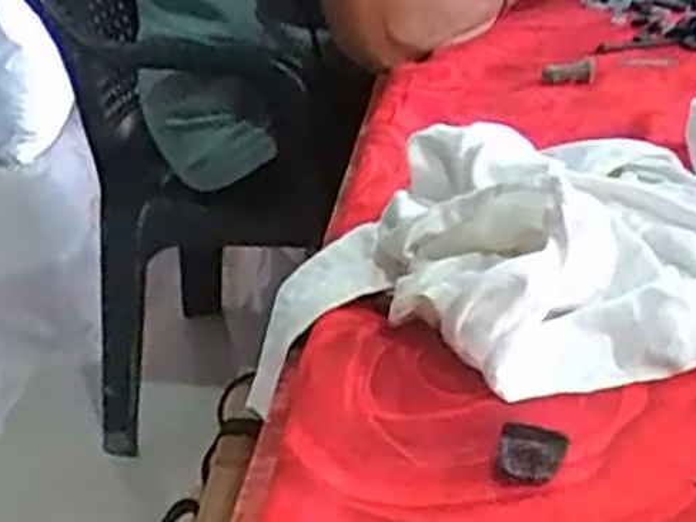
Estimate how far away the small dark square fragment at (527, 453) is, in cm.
35.7
